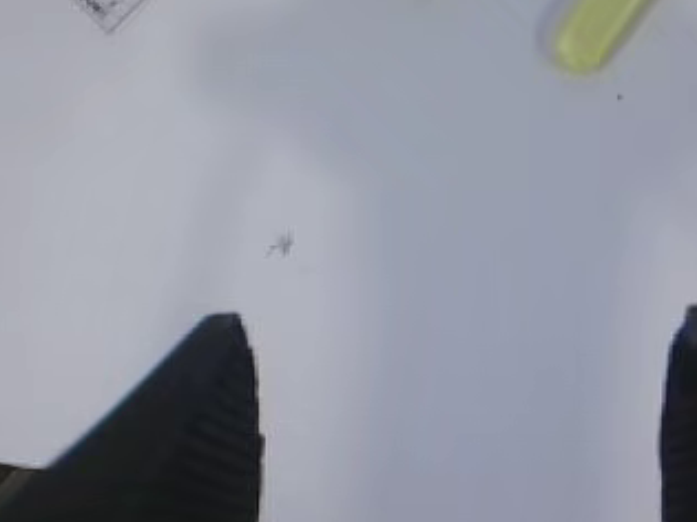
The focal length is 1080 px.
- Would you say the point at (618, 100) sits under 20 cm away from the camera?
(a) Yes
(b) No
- (b)
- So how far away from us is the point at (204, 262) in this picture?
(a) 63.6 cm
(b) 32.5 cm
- (b)
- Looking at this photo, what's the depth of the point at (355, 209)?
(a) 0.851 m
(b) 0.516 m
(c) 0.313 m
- (c)
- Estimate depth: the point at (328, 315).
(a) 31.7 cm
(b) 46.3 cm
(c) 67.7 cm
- (a)
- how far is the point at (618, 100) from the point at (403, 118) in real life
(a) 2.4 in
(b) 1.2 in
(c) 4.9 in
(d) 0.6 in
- (a)
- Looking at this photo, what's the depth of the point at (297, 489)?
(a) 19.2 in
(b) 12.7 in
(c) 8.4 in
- (b)
